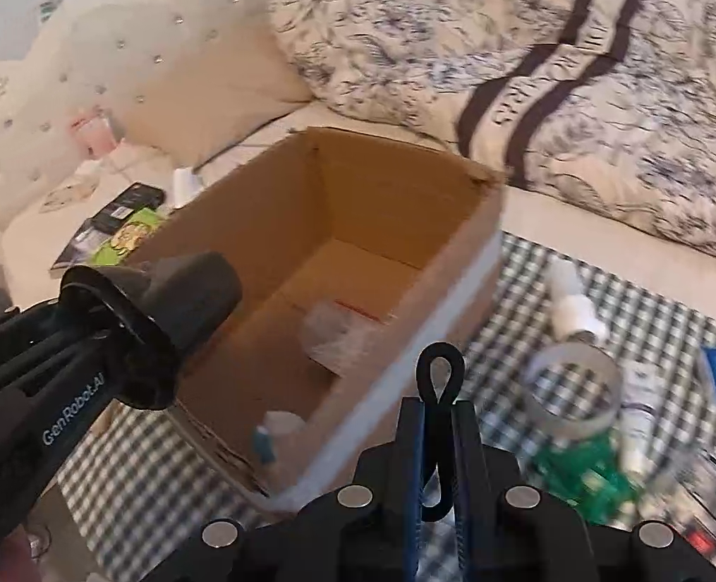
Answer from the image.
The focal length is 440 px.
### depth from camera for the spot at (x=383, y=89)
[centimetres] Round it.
67 cm

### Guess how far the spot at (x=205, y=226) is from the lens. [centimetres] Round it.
38 cm

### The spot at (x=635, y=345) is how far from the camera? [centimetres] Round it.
34 cm

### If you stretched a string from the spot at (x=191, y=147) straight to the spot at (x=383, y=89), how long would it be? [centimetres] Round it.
37 cm

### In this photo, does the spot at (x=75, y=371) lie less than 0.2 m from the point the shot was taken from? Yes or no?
yes

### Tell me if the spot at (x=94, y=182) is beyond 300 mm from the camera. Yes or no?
yes

